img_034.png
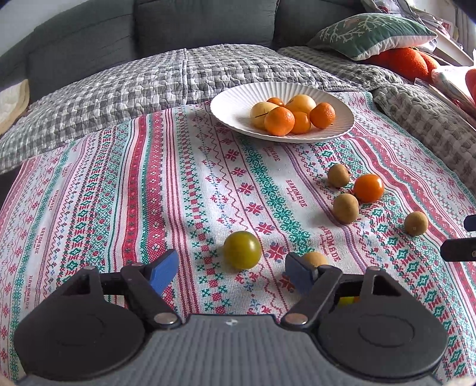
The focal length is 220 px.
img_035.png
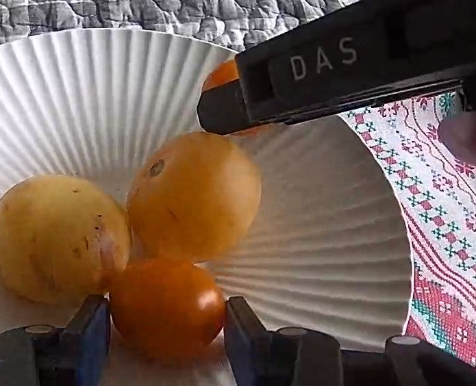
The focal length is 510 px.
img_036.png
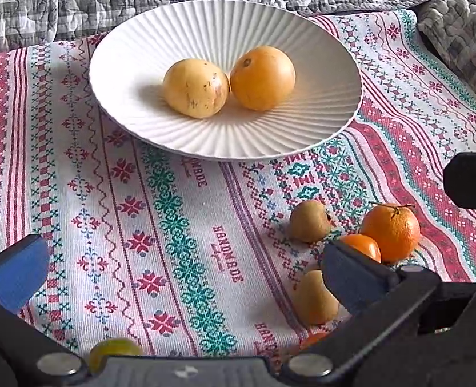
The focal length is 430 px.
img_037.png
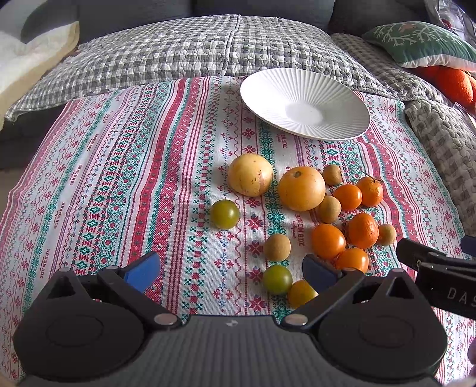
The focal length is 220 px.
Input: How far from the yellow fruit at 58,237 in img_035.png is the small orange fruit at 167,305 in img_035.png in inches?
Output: Just about 1.6 inches.
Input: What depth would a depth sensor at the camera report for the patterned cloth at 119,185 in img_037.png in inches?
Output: 10.3 inches or so.
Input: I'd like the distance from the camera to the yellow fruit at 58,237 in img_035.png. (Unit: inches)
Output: It's 5.9 inches away.
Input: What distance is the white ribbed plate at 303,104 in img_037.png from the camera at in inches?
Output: Depth: 13.5 inches.
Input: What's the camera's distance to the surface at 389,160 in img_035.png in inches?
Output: Depth: 10.8 inches.
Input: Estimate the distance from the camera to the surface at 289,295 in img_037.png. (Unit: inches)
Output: Its depth is about 7.0 inches.
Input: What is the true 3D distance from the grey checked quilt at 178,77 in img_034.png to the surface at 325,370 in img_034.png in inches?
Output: Just about 17.7 inches.
